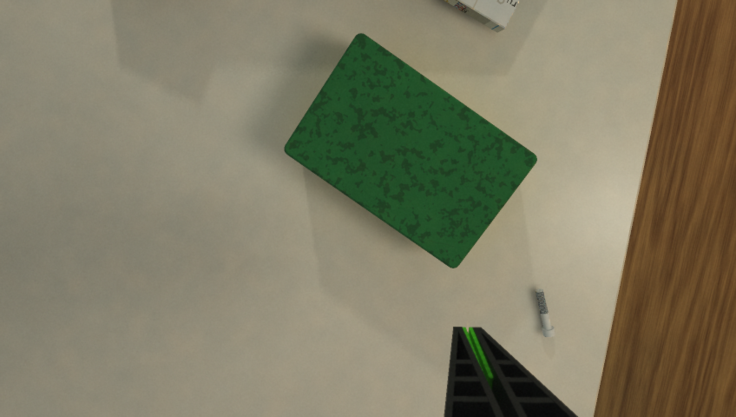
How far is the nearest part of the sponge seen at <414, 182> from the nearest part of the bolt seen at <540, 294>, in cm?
4.8
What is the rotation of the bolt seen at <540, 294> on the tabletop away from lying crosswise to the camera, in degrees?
75
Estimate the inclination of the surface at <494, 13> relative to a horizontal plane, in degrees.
11
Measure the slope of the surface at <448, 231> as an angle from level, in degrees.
0
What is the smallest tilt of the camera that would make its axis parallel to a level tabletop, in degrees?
82
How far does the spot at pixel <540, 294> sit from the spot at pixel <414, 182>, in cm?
9.4
